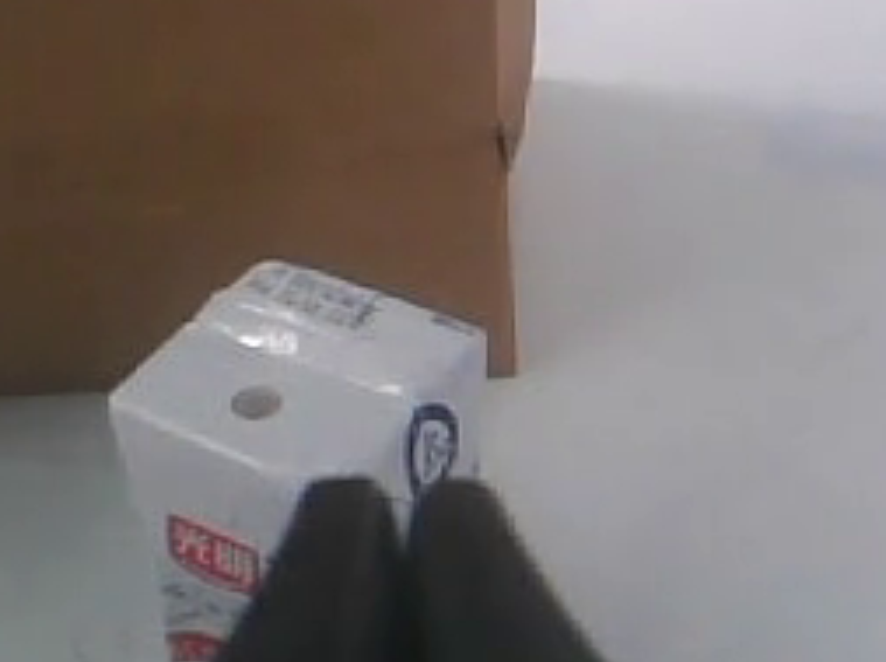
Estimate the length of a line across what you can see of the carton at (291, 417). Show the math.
True size: about 5.9 cm
Opposite edges: (144, 527), (434, 313)
Size in the image = sqrt((434 - 144)^2 + (527 - 313)^2) = 360 px
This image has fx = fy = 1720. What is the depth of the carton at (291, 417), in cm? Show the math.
Distance = focal length * true size / size in the image = 1720 * 5.9 / 360 = 28.2 cm
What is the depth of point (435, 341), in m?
0.28
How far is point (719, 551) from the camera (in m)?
0.36
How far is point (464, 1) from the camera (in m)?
0.35
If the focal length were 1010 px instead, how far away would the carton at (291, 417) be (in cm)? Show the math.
Distance = focal length * true size / size in the image = 1010 * 5.9 / 360 = 16.6 cm
